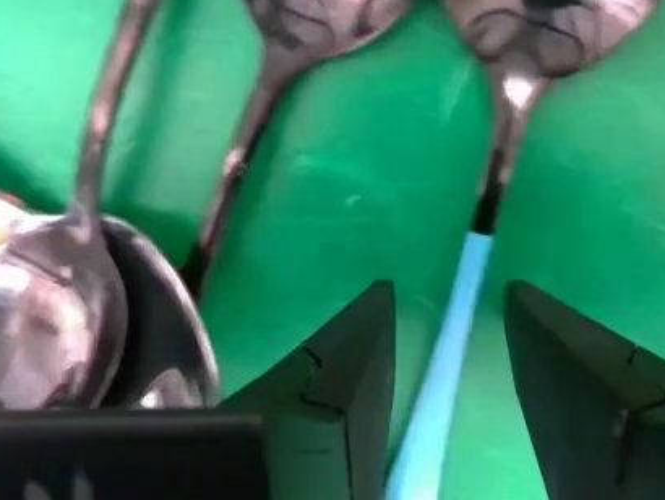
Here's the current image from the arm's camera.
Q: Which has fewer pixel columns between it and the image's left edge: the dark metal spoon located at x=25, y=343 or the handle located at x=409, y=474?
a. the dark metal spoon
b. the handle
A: a
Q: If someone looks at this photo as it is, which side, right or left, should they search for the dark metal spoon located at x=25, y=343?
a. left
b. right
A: a
